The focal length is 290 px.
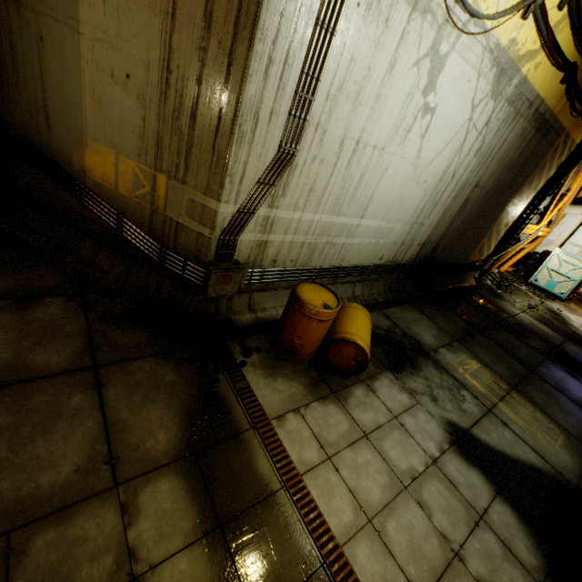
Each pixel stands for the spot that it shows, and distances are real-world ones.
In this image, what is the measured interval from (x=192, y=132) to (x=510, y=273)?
17.3 meters

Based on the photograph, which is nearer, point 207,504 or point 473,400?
point 207,504

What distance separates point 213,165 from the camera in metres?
3.74

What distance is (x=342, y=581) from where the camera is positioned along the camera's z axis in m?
2.76

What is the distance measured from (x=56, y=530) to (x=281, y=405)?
8.27ft

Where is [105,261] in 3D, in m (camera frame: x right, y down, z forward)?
(-3.24, -0.52, 5.07)

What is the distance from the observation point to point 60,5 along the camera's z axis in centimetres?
355

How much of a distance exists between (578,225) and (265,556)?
62.1ft

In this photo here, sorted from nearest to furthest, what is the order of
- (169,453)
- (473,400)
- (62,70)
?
(169,453) < (62,70) < (473,400)

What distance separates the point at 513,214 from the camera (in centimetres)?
1023

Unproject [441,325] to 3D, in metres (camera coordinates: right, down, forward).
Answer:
(4.06, 0.92, 7.85)

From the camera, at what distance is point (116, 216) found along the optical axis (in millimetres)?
4578

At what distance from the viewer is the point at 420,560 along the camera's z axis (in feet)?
10.3

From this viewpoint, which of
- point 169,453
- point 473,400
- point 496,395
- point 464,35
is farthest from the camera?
point 496,395

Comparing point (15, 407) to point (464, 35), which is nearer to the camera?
point (15, 407)

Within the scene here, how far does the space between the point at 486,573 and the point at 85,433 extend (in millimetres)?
4642

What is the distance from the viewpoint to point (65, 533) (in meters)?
2.43

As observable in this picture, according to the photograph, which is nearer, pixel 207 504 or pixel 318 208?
pixel 207 504

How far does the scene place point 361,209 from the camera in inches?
221

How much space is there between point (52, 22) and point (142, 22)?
141 centimetres

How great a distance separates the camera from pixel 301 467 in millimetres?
3512

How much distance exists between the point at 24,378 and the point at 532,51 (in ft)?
31.4

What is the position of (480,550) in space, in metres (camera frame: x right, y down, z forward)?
(2.23, 3.06, 3.43)
